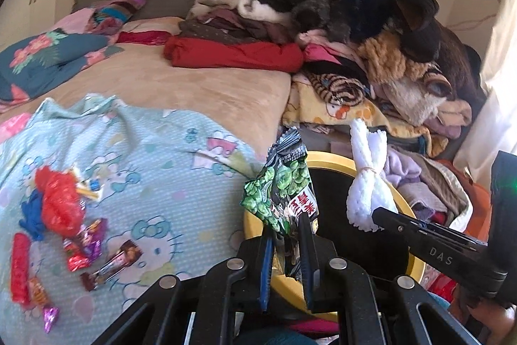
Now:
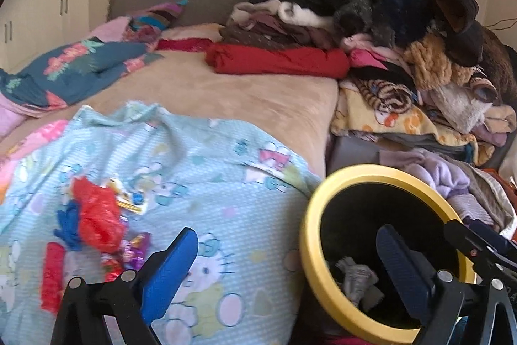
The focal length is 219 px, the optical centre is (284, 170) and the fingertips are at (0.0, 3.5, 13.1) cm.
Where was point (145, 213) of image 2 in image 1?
[101, 200]
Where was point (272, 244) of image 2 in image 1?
[219, 224]
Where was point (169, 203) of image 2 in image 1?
[123, 189]
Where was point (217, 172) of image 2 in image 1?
[168, 159]
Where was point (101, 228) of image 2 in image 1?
[62, 211]
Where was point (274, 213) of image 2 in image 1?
[220, 196]
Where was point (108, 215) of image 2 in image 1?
[68, 198]
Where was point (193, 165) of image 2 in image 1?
[145, 152]
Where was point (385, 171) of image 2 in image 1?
[330, 157]
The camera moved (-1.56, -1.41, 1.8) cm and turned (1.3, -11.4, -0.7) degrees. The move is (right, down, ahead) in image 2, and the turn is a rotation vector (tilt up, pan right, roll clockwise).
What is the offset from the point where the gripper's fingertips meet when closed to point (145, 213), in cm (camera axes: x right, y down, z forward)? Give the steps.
Match in image 1: (101, 200)
Lens distortion: too large to triangulate
Depth ≈ 23.9 cm
Right of the camera ≈ -18.0 cm
Down from the camera ≈ 5.6 cm
From the fingertips = (right, down, depth) - fingertips = (-18.0, 5.6, 23.9) - (0.0, 3.5, 13.1) = (-18.0, 2.1, 10.8) cm
Is that point where the fingertips would close? no
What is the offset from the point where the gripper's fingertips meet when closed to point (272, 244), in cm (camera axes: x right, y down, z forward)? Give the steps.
Match in image 1: (219, 224)
Lens distortion: small
Corrected for the turn = (219, 224) rotated by (-1.3, 11.4, 0.7) degrees = (263, 227)
Parallax in y = 227 - 244 = -17 px
Pixels from centre = 227 - 170 = 57 px
Depth = (focal length · move down - pixels from centre · move ahead) / parallax = (219 · (-1.41) - 57 · 1.8) / (-17) = (-308.79 - 102.6) / (-17) = -411.39 / (-17) = 24.2 cm
Right of the camera ≈ -1.3 cm
Down from the camera ≈ 8.5 cm
From the fingertips = (right, down, depth) - fingertips = (-1.3, 8.5, 24.2) - (0.0, 3.5, 13.1) = (-1.3, 5.0, 11.1) cm
Is that point where the fingertips would close? no
